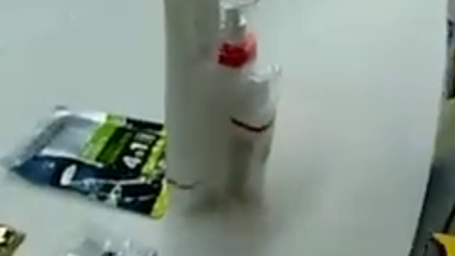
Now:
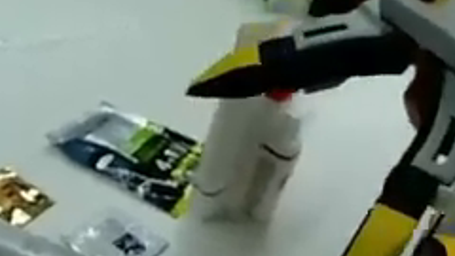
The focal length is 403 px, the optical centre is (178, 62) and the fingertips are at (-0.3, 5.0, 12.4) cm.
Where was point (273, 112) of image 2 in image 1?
[235, 81]
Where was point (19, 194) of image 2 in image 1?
out of view
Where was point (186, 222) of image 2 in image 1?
[170, 222]
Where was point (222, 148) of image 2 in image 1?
[188, 134]
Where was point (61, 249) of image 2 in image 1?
out of view
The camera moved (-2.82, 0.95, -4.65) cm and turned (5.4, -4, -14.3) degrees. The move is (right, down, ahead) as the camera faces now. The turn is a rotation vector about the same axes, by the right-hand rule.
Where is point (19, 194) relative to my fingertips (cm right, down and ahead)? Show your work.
In image 1: out of view, so can't triangulate
Depth by eye ≈ 32.1 cm
Right of the camera ≈ -14.0 cm
Down from the camera ≈ 11.5 cm
Offset = (right, down, depth) - fingertips = (-14.0, 11.5, 32.1) - (-0.3, 5.0, 12.4) = (-13.7, 6.5, 19.7) cm
Would closing now pinch that exact spot? no
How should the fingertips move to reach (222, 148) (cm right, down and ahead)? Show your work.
In image 1: (188, 134)
Lens distortion: small
Without the rotation = (188, 134) rotated by (-5.4, 4, 14.3) degrees = (193, 178)
Parallax in y = 178 - 148 = 30 px
Pixels from centre = 178 - 62 = 116 px
Depth = (focal length * move down - pixels from centre * move ahead) / parallax = (403 * 0.95 - 116 * (-4.65)) / 30 = (382.85 - (-539.4)) / 30 = 922.25 / 30 = 30.7 cm
Right of the camera ≈ 3.4 cm
Down from the camera ≈ 6.7 cm
Offset = (right, down, depth) - fingertips = (3.4, 6.7, 30.7) - (-0.3, 5.0, 12.4) = (3.7, 1.7, 18.3) cm
Would closing now pinch that exact spot? no
